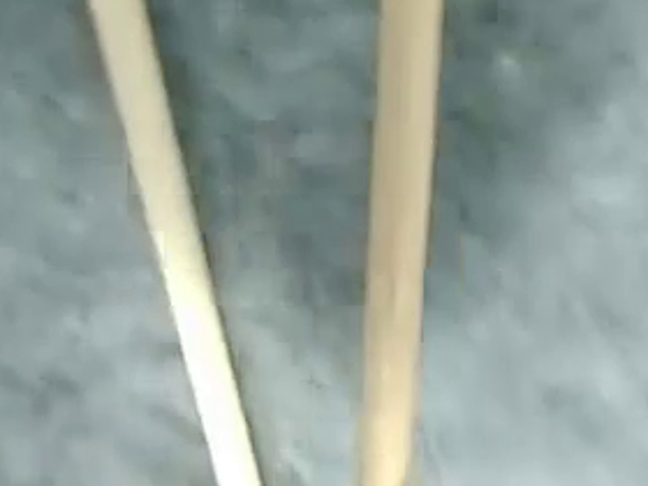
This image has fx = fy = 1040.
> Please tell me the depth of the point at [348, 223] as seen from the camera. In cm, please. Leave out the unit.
13.6
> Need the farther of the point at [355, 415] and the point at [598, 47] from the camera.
point at [355, 415]
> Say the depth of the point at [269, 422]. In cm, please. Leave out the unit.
14.8
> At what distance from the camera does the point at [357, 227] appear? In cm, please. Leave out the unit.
13.6
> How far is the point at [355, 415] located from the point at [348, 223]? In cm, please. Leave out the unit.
2.8
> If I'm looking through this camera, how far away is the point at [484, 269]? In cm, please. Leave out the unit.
13.5
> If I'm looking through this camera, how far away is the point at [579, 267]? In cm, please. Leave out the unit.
13.3
